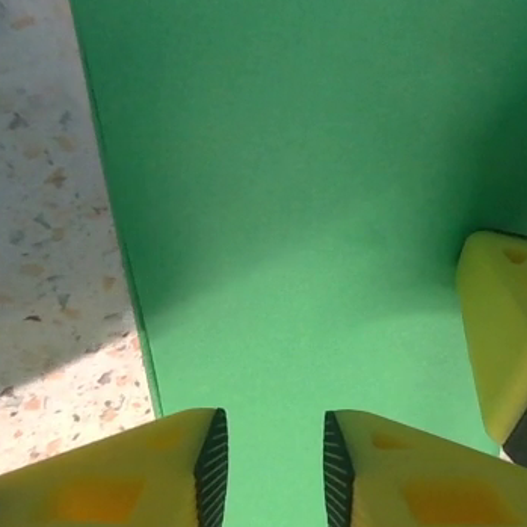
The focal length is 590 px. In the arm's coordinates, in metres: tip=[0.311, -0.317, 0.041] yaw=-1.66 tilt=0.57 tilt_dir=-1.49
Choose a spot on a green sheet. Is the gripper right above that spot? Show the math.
Green sheet: pixel (316, 36)
Where the gripper would land: (198, 349)
Error right in the picture ≈ 0.025 m
Error up in the picture ≈ 0.058 m
Picture right, in the arm's axes = (cos(yaw), sin(yaw)) = (cos(-1.66), sin(-1.66)) = (-0.089, -0.996)
Picture up, in the arm's axes = (-sin(yaw), cos(yaw)) = (0.996, -0.089)
Move = error right × picture right + error up × picture up = 0.025 × (-0.089, -0.996) + 0.058 × (0.996, -0.089) = (0.056, -0.030) m
New position = tip + move = (0.311, -0.317) + (0.056, -0.030) = (0.367, -0.347) m
Distance to move = √(0.056² + (-0.030)²) = 0.064 m
Lined up (within 0.02 m)? 0.064 ≥ 0.02, so no
